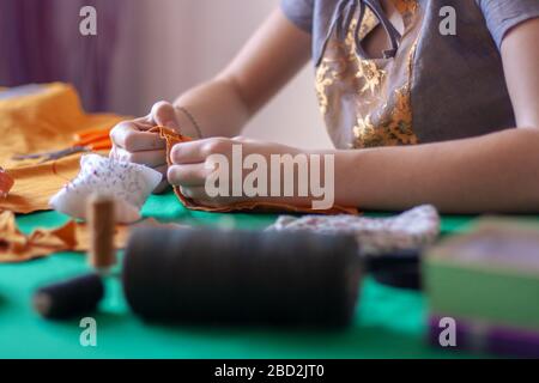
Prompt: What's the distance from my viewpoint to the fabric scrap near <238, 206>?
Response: 86.4 cm

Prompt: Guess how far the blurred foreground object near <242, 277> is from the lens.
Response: 63.8 cm

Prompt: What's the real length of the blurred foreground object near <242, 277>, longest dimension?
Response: 12.6 cm

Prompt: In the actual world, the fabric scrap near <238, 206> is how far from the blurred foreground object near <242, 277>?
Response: 22.9 cm

